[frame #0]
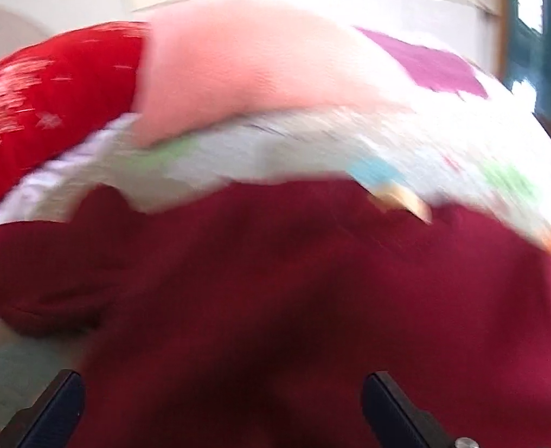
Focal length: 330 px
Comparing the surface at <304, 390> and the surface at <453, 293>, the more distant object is the surface at <453, 293>.
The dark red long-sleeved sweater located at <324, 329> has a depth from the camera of 18.0 cm.
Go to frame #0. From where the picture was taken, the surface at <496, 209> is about 27.5 cm away.
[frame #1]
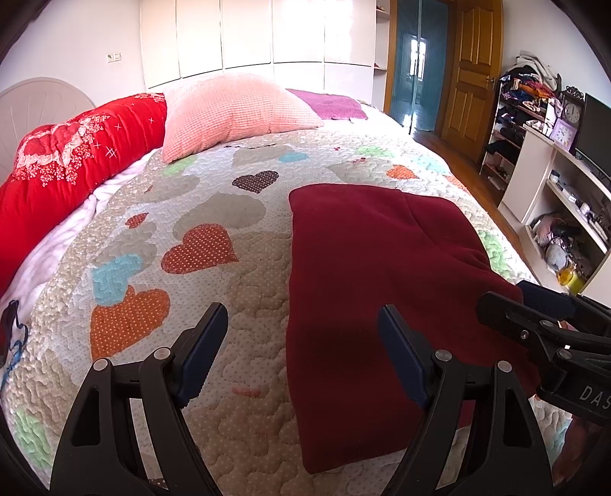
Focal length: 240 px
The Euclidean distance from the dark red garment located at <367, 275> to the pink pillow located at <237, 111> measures 49.6 cm.
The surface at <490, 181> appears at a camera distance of 157.9 cm.
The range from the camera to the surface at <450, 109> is 206.3 cm.
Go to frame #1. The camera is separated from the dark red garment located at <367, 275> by 16.3 cm.
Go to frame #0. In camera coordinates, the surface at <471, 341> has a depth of 17.2 cm.
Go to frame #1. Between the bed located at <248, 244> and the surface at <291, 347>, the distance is 15.4 cm.
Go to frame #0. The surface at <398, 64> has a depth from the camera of 43.9 cm.
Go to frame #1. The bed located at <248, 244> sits 26.5 cm from the camera.
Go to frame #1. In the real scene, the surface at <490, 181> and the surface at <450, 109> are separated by 118.7 cm, point to point.
